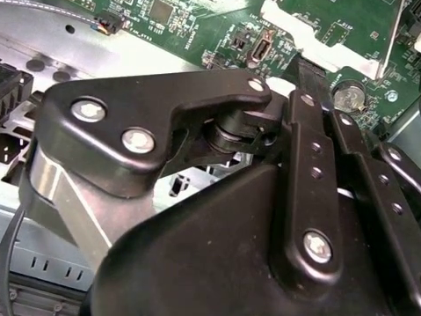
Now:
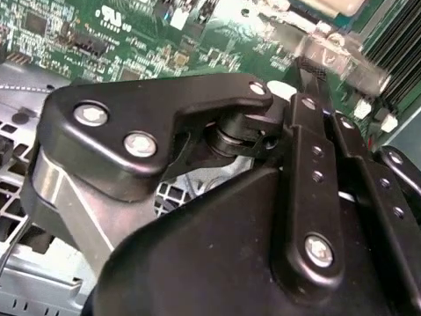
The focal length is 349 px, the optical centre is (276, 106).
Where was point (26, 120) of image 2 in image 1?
[42, 67]
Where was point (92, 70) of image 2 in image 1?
[119, 2]
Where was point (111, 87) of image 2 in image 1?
on the gripper
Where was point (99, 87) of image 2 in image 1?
on the gripper
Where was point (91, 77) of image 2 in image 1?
[118, 10]
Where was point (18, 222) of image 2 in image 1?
hidden
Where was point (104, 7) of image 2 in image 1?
out of view
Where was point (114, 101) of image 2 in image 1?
on the gripper
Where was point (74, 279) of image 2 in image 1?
hidden
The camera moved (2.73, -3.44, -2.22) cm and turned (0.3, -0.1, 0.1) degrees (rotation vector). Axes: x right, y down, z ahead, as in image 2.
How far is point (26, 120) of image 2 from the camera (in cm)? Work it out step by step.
In image 1: (42, 67)
Lens distortion: small
Without the rotation = (42, 67) rotated by (-0.3, 0.1, -0.1) degrees = (43, 69)
Parallax in y = 69 - 120 = -51 px
Pixels from centre = 69 - 106 = -37 px
Depth = (focal length * move down - pixels from centre * move ahead) / parallax = (349 * (-3.44) - (-37) * (-2.22)) / (-51) = (-1200.56 - 82.14) / (-51) = -1282.7 / (-51) = 25.2 cm
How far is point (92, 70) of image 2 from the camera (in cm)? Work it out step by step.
In image 1: (119, 2)
Lens distortion: small
Without the rotation = (119, 2) rotated by (-0.3, 0.1, -0.1) degrees = (120, 4)
Parallax in y = 4 - 70 = -66 px
Pixels from centre = 4 - 106 = -102 px
Depth = (focal length * move down - pixels from centre * move ahead) / parallax = (349 * (-3.44) - (-102) * (-2.22)) / (-66) = (-1200.56 - 226.44) / (-66) = -1427 / (-66) = 21.6 cm
